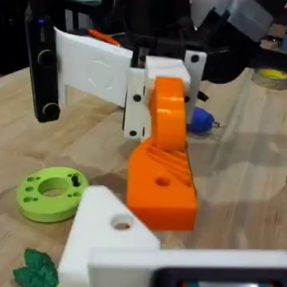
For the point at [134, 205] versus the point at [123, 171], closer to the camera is the point at [134, 205].
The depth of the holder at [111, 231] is 12.6 cm.
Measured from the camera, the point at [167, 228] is 15.8 cm away.
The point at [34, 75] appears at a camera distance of 32.0 cm.
